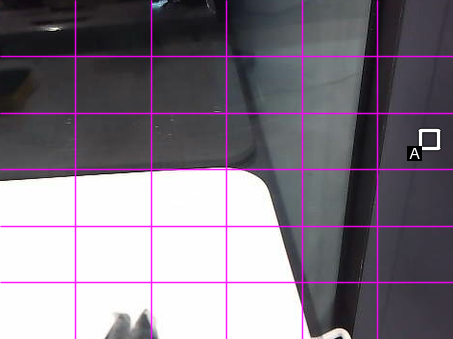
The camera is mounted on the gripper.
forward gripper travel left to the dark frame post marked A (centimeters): 30.0
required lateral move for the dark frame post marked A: right
